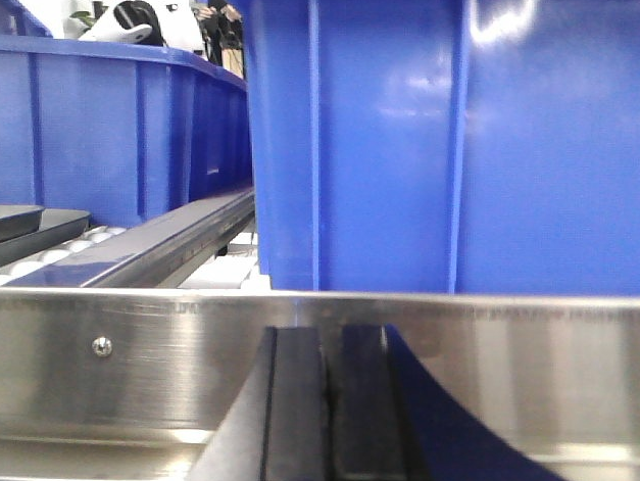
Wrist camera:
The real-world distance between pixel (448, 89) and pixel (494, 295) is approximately 95 mm.
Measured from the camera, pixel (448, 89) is 225 mm away.
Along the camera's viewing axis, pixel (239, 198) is 564 mm out.
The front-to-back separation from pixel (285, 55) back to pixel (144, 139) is 249 mm.
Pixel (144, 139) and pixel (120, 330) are 292 mm apart.
